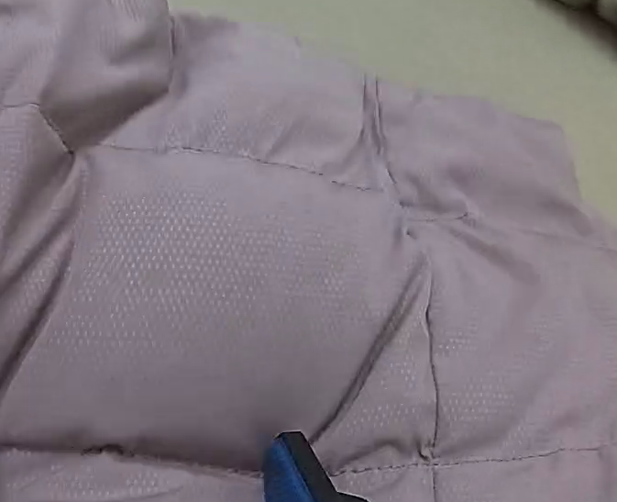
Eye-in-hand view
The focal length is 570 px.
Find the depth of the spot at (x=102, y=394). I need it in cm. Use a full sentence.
From the viewpoint of this photo, the spot at (x=102, y=394) is 11.2cm away.

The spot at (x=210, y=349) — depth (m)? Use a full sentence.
From the lens, the spot at (x=210, y=349) is about 0.121m away.

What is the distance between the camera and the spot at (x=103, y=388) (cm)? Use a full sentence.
The spot at (x=103, y=388) sits 11.2cm from the camera.

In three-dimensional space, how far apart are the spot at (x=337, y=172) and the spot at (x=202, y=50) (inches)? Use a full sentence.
distance from the spot at (x=337, y=172) to the spot at (x=202, y=50) is roughly 2.5in

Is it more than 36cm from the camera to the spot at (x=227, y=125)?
No.

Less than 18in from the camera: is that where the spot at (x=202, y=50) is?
Yes.

